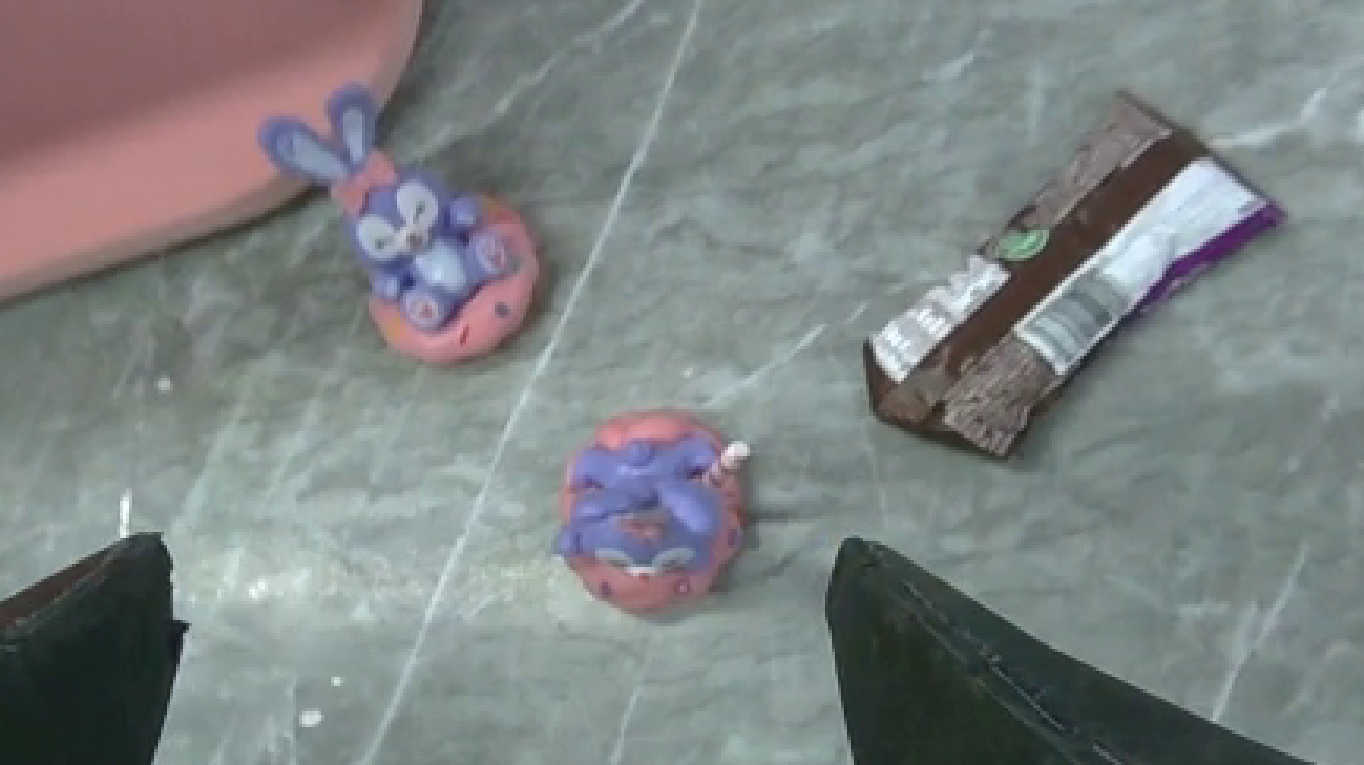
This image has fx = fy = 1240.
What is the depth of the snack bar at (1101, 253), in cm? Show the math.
Real size ≈ 12.0 cm
Edges: (920, 433), (1209, 148)
Apparent size = √((1209 - 920)² + (433 - 148)²) = 406 px
Distance = focal length · real size / apparent size = 1240 · 12.0 / 406 = 36.7 cm
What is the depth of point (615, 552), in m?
0.351
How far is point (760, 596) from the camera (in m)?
0.387
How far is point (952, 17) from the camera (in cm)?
41.8
